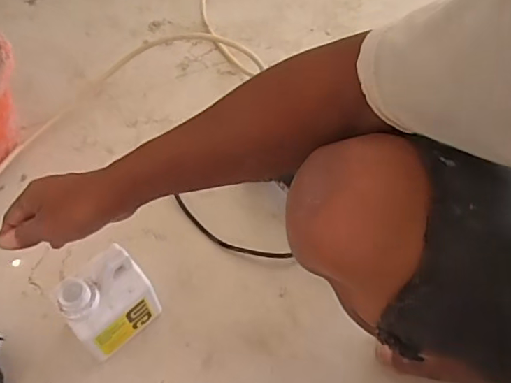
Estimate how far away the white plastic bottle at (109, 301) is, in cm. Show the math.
Edges: (71, 331), (146, 275)
Physical size ~ 10.7 cm
Size in pixels = sqrt((146 - 71)**2 + (331 - 275)**2) = 94 px
Focal length ~ 500 px
Depth = focal length * physical size / size in pixels = 500 * 10.7 / 94 = 56.9 cm
